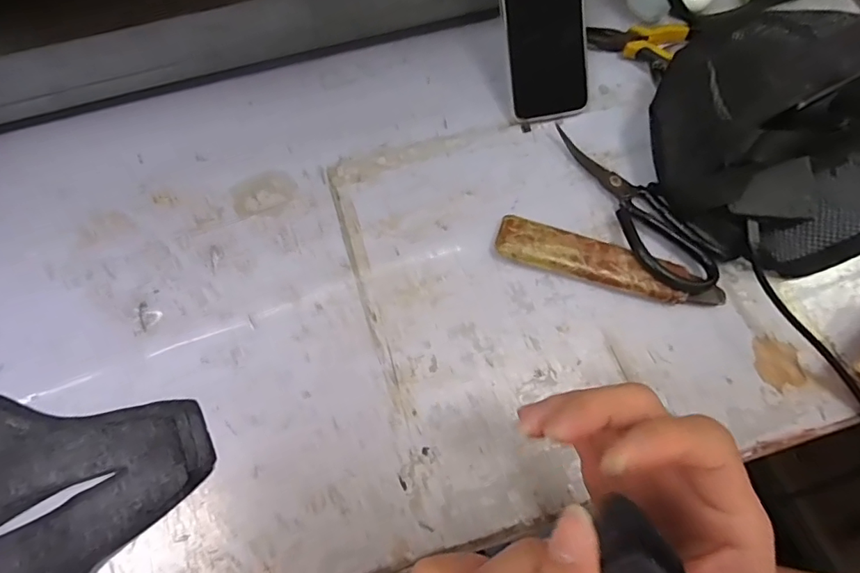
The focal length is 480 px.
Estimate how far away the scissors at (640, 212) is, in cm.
42.4
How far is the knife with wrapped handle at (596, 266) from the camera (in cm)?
41.0
